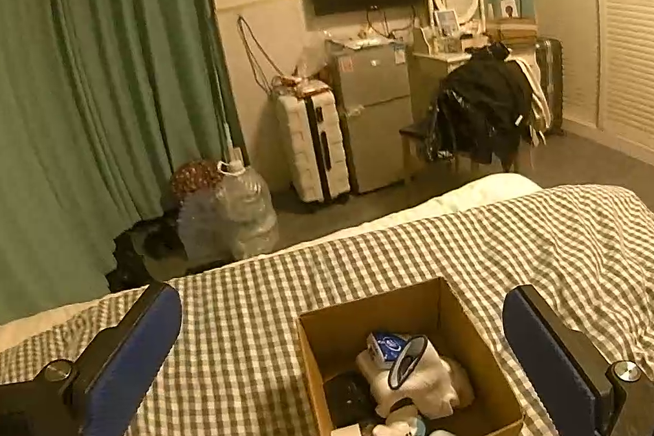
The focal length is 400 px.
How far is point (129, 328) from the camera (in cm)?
8.1
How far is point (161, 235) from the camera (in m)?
2.11
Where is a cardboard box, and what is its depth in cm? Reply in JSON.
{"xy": [332, 334], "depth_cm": 46.7}
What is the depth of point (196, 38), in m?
2.11
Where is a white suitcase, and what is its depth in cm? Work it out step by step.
Location: (311, 132)
Endpoints: (304, 98), (324, 201)
Size in pixels = sqrt((324 - 304)^2 + (201 - 98)^2) = 105 px
Real size: about 56.6 cm
Distance = focal length * real size / size in pixels = 400 * 56.6 / 105 = 215.6 cm
